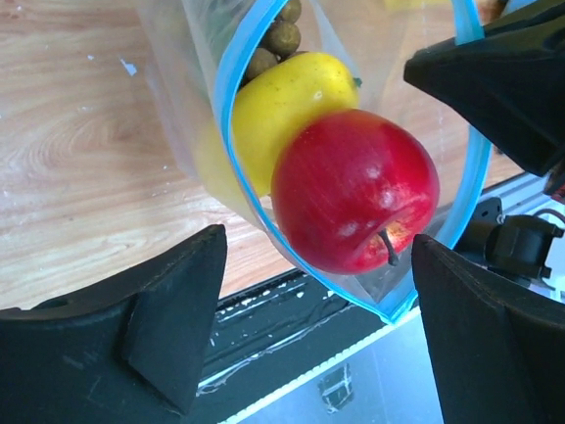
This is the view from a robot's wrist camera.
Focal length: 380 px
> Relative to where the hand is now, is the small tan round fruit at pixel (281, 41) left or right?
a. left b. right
a
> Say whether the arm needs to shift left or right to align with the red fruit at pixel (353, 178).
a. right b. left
a
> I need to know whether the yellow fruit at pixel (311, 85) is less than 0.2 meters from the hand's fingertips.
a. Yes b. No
a
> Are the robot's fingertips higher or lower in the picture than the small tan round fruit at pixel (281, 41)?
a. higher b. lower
b
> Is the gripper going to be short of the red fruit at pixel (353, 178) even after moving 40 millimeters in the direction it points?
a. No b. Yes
a
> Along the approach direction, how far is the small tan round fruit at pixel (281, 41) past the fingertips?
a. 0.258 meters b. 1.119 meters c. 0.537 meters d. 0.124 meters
d
